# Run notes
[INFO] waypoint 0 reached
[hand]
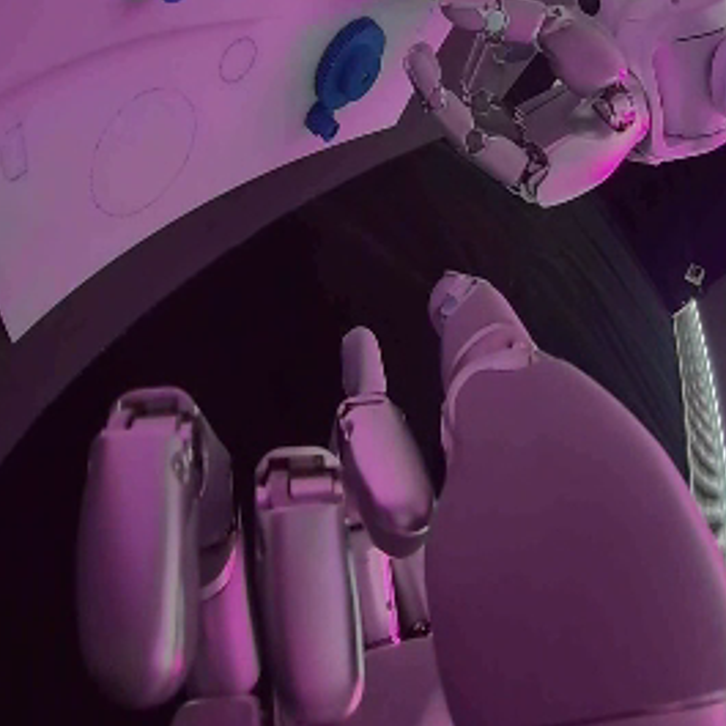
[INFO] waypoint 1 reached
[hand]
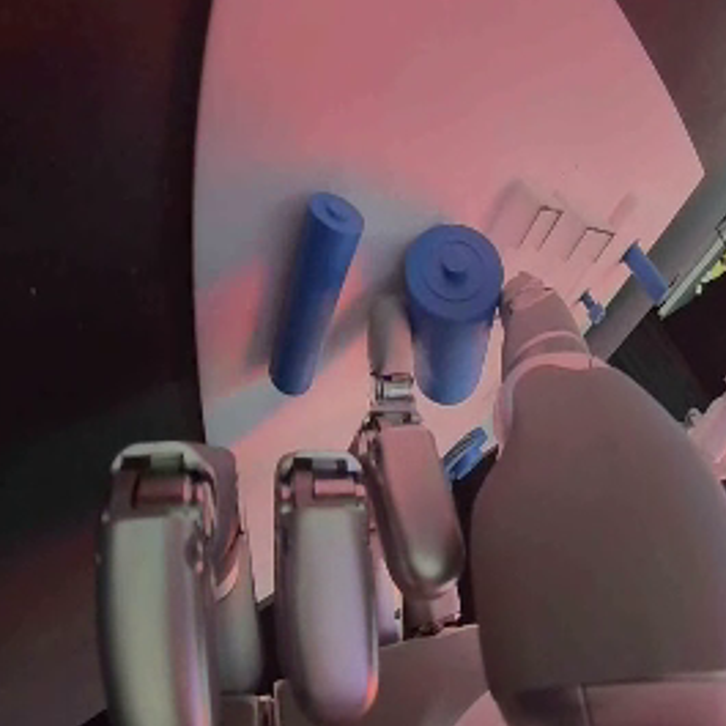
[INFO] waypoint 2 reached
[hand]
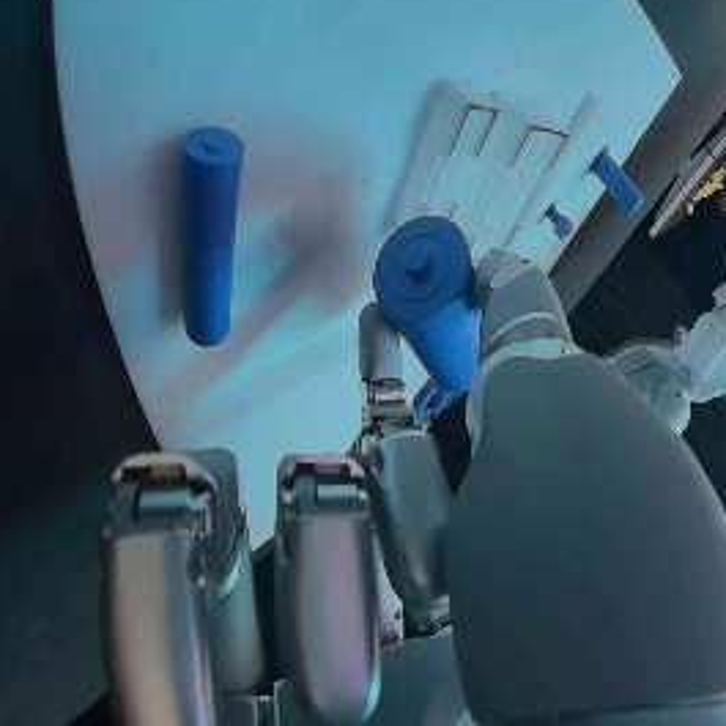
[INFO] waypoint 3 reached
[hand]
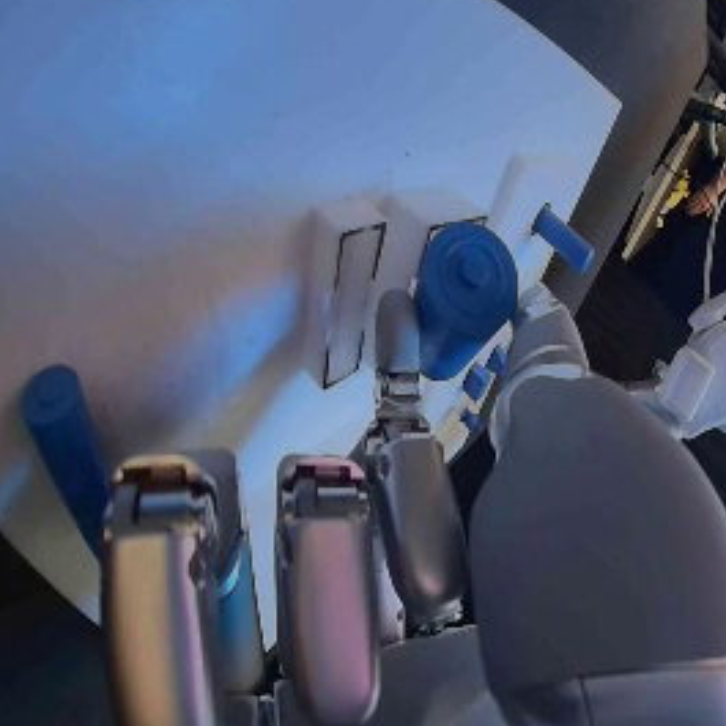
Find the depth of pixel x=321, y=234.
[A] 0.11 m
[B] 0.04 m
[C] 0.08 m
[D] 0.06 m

[A]

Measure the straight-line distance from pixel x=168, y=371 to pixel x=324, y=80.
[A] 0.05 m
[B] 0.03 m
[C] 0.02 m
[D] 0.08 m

[D]

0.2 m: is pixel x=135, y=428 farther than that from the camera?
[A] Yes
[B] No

[B]

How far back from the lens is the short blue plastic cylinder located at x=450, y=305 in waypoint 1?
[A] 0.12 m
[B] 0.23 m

[A]

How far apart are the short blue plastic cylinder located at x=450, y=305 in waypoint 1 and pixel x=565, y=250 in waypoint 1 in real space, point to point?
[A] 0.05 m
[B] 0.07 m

[B]

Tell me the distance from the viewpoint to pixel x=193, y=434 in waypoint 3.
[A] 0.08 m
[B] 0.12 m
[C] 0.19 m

[B]

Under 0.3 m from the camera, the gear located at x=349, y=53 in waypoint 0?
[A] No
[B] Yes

[B]

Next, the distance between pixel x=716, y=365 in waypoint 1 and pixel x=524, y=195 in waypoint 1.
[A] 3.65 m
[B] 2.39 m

[B]

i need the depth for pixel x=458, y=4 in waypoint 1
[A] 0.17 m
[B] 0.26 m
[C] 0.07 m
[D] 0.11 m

[C]

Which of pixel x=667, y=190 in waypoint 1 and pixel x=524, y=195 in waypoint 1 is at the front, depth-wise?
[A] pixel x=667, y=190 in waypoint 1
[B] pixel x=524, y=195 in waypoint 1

[B]

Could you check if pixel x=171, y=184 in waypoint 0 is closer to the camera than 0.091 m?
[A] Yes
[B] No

[B]

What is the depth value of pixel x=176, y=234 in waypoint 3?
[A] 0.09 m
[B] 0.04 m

[A]

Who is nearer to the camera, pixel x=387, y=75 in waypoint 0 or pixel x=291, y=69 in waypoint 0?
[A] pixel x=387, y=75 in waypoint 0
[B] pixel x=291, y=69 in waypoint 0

[B]

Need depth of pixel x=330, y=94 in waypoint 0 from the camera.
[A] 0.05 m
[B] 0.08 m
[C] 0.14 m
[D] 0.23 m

[D]

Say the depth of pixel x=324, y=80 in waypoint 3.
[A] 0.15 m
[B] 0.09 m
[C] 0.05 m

[B]

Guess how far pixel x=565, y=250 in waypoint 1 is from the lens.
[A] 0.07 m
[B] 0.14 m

[B]

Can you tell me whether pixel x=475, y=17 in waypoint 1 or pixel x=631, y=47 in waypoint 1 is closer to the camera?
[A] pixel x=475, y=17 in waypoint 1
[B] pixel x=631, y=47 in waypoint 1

[A]

